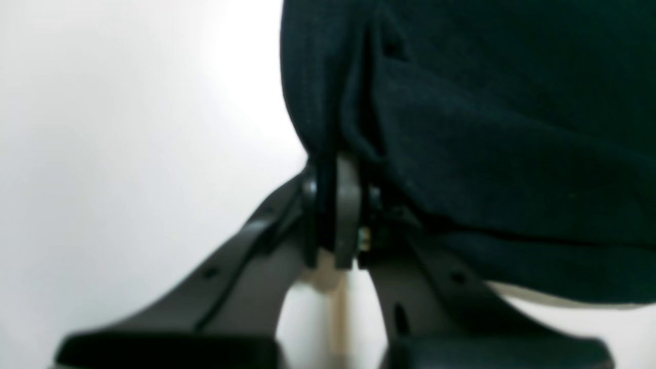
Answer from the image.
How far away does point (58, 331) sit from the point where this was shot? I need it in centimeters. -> 10.3 cm
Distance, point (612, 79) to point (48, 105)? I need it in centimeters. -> 28.4 cm
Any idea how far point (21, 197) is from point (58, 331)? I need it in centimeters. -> 5.2 cm
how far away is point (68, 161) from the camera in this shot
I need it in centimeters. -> 10.4 cm
